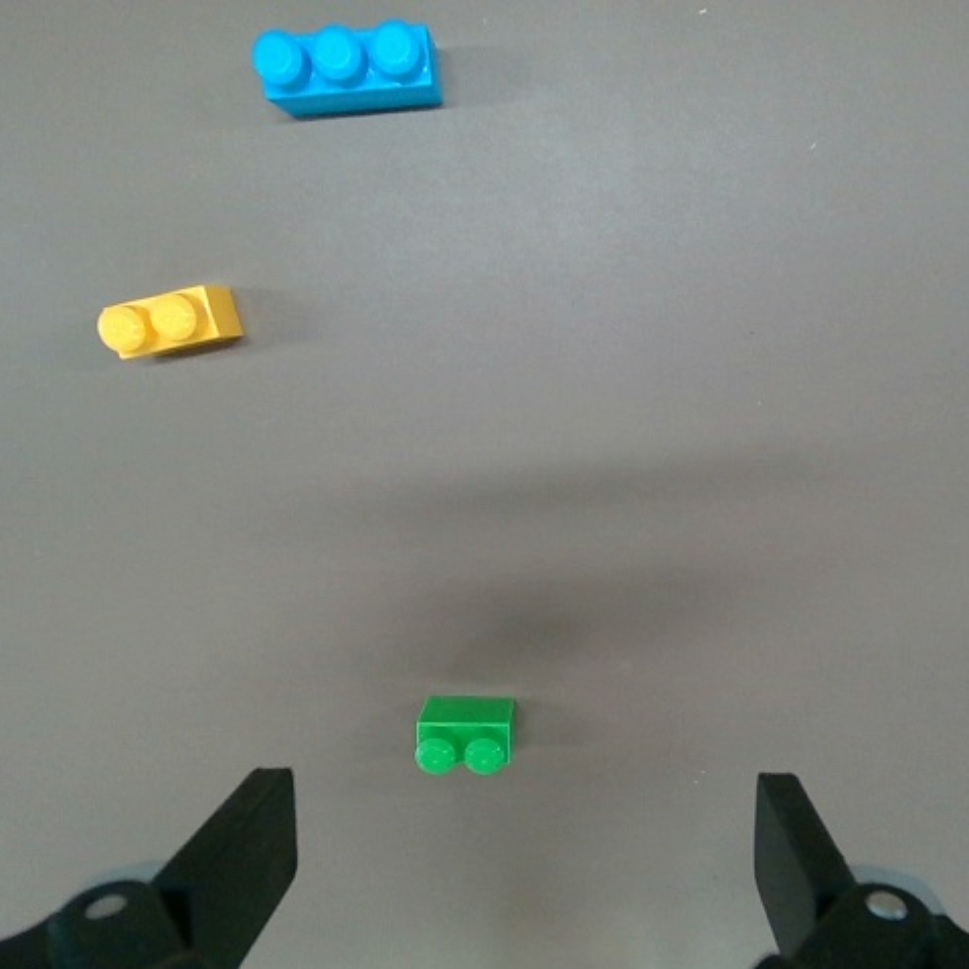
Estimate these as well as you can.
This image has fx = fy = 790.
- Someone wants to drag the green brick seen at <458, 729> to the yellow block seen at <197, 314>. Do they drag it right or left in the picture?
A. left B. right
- A. left
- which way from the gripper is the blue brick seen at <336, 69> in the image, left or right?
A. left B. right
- A. left
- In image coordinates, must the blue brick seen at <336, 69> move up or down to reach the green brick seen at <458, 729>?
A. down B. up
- A. down
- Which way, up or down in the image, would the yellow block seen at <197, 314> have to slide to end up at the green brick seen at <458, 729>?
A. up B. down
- B. down
